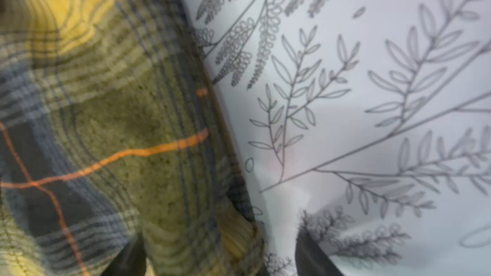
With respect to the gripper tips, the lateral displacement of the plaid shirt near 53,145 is 2 inches to the left.
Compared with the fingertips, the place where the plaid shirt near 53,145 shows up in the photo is higher.
